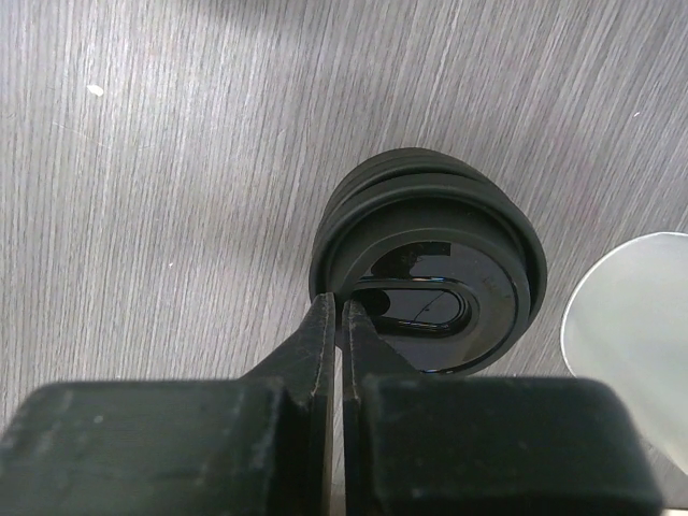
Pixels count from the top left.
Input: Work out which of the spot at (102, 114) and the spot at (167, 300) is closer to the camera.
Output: Closer: the spot at (102, 114)
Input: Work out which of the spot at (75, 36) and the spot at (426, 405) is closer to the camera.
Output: Closer: the spot at (426, 405)
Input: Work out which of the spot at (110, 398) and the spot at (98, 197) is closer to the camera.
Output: Closer: the spot at (110, 398)
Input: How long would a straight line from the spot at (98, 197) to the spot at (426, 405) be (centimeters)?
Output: Approximately 20.2 centimeters.
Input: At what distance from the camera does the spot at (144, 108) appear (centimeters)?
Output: Maybe 18.1 centimeters.
